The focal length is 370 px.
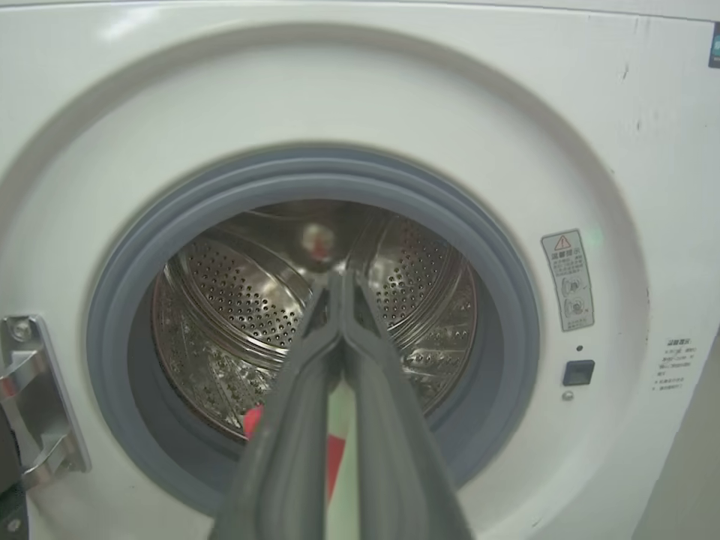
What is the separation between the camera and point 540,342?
28.5 cm

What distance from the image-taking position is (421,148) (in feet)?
0.736

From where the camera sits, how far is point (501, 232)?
0.829 feet

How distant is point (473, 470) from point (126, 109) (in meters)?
0.369

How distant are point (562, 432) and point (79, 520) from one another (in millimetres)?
417

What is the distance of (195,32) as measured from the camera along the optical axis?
7.03 inches

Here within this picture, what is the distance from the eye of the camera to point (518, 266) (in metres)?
0.258

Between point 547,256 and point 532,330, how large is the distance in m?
0.056

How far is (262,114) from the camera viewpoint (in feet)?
0.686

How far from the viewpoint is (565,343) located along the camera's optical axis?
0.940 feet

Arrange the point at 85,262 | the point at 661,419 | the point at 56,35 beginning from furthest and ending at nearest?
1. the point at 661,419
2. the point at 85,262
3. the point at 56,35

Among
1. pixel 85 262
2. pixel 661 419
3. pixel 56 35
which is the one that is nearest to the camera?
pixel 56 35

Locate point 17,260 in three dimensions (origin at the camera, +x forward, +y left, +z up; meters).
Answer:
(0.224, 0.220, 0.006)

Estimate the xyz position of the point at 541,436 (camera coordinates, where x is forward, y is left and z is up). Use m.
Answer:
(0.318, -0.155, -0.142)

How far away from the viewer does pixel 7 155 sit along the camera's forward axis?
0.192m

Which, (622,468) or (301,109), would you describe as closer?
(301,109)

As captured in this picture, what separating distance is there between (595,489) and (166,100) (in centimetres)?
43.9

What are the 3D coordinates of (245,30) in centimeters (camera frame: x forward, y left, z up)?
(18.2, 5.8, 12.3)

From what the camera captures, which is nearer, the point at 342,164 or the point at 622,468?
the point at 342,164

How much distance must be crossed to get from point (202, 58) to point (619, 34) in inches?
9.07

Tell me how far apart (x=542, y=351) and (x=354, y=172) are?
0.199 m

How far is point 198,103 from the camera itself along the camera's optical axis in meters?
0.204
